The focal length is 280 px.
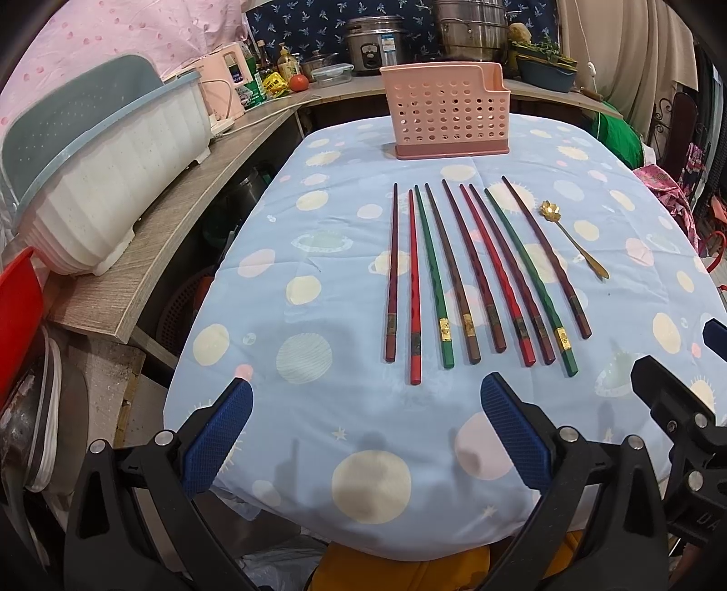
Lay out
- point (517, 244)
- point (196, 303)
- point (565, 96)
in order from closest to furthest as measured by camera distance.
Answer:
point (517, 244), point (196, 303), point (565, 96)

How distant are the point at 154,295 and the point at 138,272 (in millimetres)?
402

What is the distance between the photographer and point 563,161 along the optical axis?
1.083 ft

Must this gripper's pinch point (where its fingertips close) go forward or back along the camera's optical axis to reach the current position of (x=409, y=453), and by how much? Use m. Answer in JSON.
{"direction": "forward", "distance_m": 0.030}

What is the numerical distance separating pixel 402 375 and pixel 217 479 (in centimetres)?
17.4

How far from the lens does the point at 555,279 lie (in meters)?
0.215

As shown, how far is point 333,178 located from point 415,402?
334 millimetres

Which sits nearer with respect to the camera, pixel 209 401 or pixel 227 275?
pixel 209 401

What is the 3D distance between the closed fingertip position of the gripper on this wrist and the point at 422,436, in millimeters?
79

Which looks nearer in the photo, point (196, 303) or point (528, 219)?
point (528, 219)

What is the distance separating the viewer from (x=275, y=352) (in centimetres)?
22.7

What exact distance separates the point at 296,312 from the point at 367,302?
0.066 meters

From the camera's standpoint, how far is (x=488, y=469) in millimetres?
141

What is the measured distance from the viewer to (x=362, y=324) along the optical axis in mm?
228

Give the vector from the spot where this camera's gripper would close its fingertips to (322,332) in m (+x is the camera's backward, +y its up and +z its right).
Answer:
(-0.101, 0.003, -0.035)

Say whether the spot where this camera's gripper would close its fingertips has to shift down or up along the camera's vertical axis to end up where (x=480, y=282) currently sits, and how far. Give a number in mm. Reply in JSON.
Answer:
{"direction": "up", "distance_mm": 46}

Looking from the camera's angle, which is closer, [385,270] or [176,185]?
[385,270]

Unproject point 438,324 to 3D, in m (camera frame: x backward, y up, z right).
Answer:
(-0.215, -0.023, 0.058)

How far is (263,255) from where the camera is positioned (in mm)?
310

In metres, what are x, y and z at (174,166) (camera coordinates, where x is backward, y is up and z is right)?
(-0.346, 0.212, -0.313)

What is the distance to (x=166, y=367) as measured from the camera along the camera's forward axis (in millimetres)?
307

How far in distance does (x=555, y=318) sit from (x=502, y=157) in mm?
288

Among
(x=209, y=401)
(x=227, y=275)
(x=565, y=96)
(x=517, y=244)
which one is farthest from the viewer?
(x=565, y=96)

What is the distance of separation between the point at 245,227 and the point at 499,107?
410 mm

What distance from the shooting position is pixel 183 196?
1.099 ft

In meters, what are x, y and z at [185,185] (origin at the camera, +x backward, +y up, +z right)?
(-0.365, 0.180, -0.294)

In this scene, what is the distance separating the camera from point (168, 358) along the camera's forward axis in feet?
1.005
